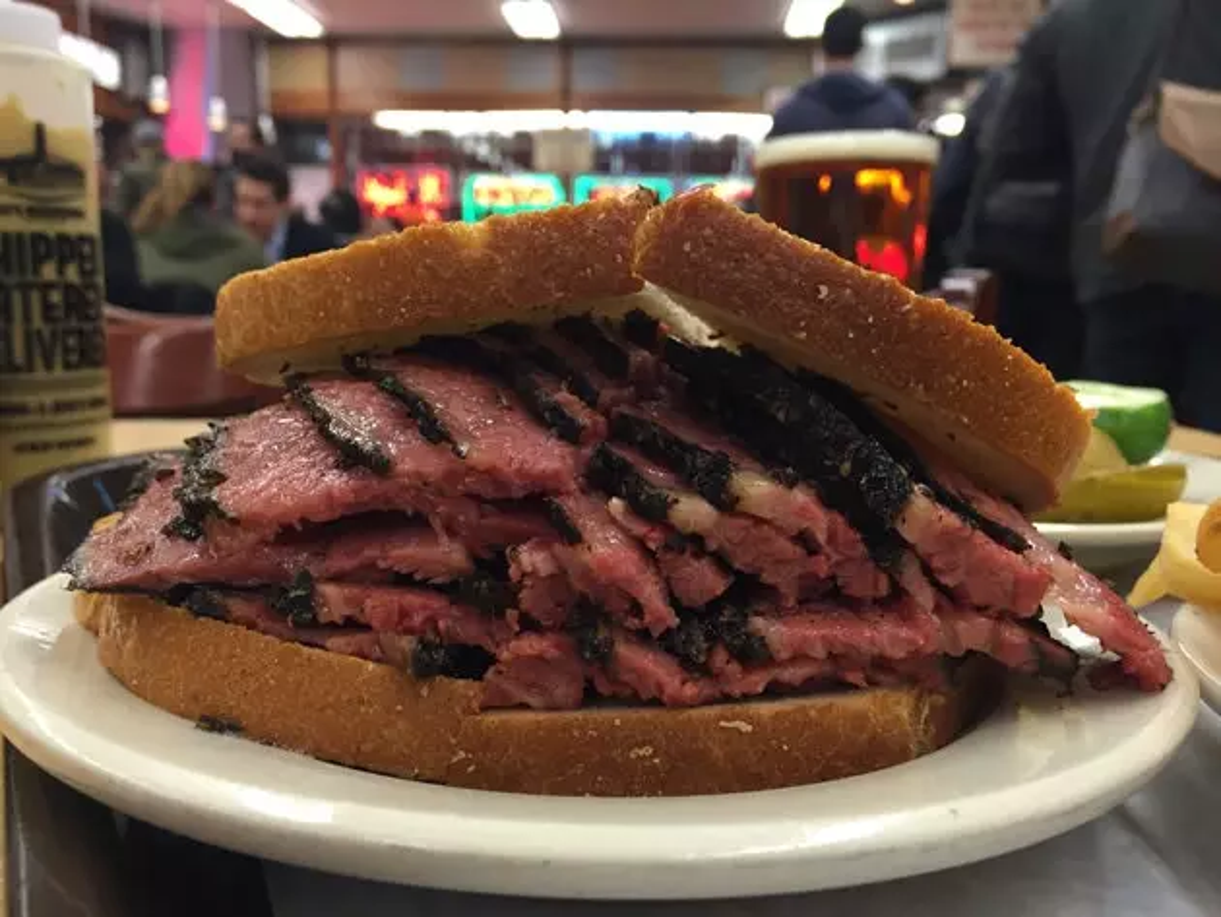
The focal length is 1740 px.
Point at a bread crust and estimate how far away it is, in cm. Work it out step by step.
Location: (510, 741)
Edge pixels: (99, 656), (975, 718)
Size in pixels = sqrt((975 - 99)^2 + (718 - 656)^2) = 878 px
Real size: about 15.0 cm
Distance from the camera = focal length * real size / size in pixels = 1740 * 15.0 / 878 = 29.7 cm
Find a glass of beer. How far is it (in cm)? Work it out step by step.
Location: (853, 194)
Edge pixels: (754, 159), (927, 221)
Size in pixels = sqrt((927 - 754)^2 + (221 - 159)^2) = 184 px
Real size: about 7.4 cm
Distance from the camera = focal length * real size / size in pixels = 1740 * 7.4 / 184 = 70.0 cm
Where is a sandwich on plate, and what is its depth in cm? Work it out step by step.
Location: (603, 516)
Edge pixels: (99, 524), (1053, 501)
Size in pixels = sqrt((1053 - 99)^2 + (524 - 501)^2) = 954 px
Real size: about 17.1 cm
Distance from the camera = focal length * real size / size in pixels = 1740 * 17.1 / 954 = 31.2 cm
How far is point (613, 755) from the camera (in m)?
0.295
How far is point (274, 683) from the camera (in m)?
0.304
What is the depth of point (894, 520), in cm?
30.6
